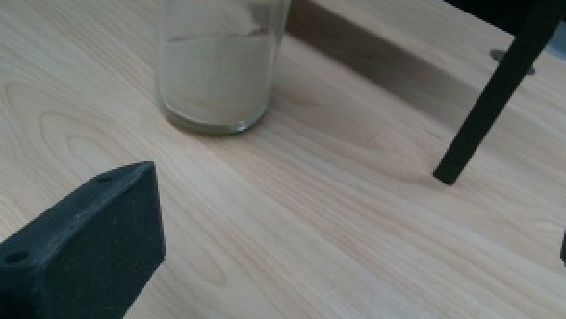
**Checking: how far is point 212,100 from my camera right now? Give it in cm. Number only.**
15.0

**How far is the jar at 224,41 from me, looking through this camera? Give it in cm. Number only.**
13.5

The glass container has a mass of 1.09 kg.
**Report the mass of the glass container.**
1.09 kg

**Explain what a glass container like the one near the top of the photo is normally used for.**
It is normally used for holding liquids, food or other contents.

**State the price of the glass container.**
The photo doesn't show what the glass container cost, so I can't tell.

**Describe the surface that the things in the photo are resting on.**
A light wood-grain tabletop

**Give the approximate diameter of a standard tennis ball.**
A standard tennis ball is about 6.7 centimetres in diameter.

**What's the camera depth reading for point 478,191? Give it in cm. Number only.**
17.1

